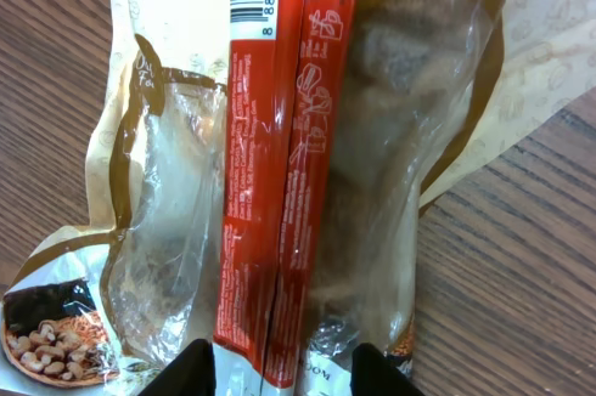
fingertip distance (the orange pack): 0.074 m
